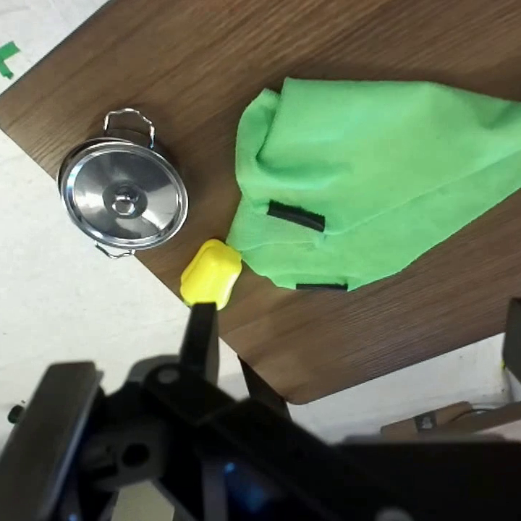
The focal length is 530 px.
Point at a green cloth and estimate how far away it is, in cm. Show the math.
Pixel: (394, 156)
Edge pixels: (237, 181), (515, 190)
Size in pixels = √((515 − 237)² + (190 − 181)²) = 278 px
Physical size ≈ 21.6 cm
Depth = focal length × physical size / size in pixels = 530 × 21.6 / 278 = 41.2 cm
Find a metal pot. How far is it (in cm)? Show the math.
Pixel: (121, 187)
Edge pixels: (95, 138), (150, 247)
Size in pixels = √((150 − 95)² + (247 − 138)²) = 122 px
Physical size ≈ 9.7 cm
Depth = focal length × physical size / size in pixels = 530 × 9.7 / 122 = 42.1 cm
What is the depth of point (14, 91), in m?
0.405
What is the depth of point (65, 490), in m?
0.083
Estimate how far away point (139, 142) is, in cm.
39.5
